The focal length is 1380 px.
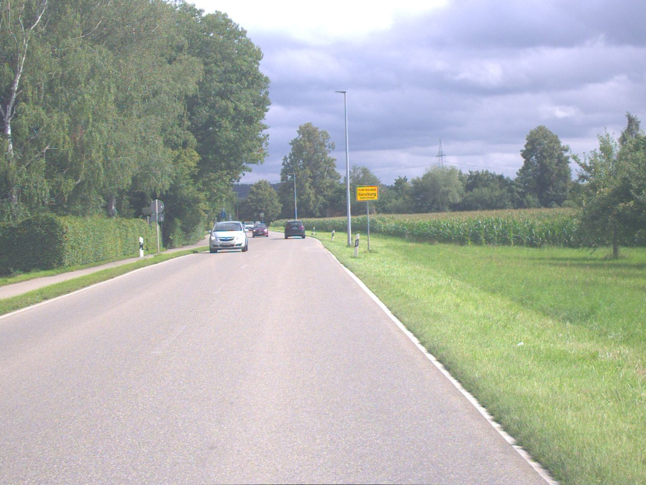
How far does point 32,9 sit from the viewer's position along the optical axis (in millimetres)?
66576

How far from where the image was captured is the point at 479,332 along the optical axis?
17.4m

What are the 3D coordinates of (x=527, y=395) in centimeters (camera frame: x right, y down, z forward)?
(164, 122, 1114)

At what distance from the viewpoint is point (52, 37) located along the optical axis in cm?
7036

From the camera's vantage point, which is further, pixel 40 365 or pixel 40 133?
pixel 40 133

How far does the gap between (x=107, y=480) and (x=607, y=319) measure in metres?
13.6

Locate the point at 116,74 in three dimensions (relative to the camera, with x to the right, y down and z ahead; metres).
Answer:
(-11.68, -9.42, 78.17)

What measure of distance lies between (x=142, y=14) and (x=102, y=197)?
36.2ft

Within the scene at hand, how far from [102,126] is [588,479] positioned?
61.2 metres

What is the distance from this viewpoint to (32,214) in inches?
2558

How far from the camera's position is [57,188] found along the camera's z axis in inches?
2597

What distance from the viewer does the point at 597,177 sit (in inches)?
2308

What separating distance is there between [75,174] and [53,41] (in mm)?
8333

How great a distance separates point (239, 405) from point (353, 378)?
6.95ft

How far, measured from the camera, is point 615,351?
1617cm

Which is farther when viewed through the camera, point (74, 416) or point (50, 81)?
point (50, 81)

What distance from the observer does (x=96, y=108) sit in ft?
219

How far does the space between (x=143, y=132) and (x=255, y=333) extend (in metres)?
61.1

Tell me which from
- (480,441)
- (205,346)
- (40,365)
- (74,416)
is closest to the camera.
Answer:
(480,441)

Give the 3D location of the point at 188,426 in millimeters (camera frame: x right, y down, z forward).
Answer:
(-967, 1316, 9970)

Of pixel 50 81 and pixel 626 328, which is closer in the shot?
pixel 626 328

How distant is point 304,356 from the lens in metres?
14.9

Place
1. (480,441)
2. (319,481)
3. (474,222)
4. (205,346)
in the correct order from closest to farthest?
(319,481) < (480,441) < (205,346) < (474,222)
